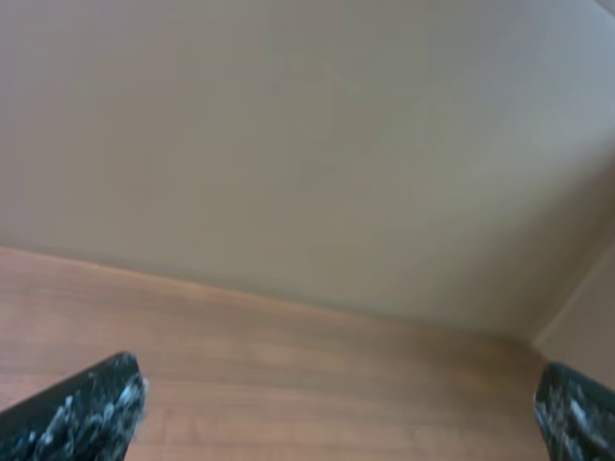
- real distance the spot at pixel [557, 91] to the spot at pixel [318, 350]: 670 millimeters
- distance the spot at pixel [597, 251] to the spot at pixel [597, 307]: 143 millimeters
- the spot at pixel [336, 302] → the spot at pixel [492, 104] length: 507 millimeters
